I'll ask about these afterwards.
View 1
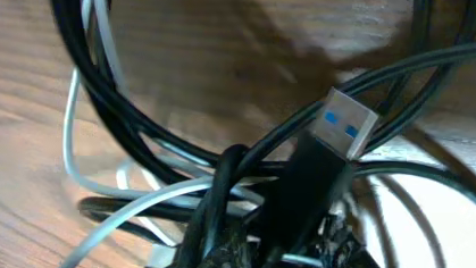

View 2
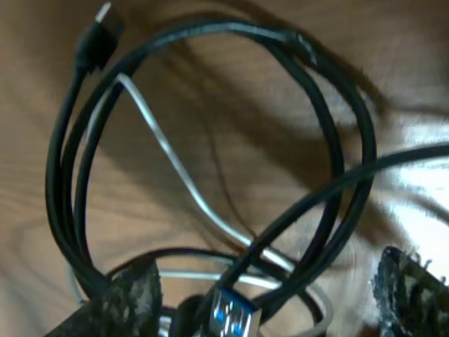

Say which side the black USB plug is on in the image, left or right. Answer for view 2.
left
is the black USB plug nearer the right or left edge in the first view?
right
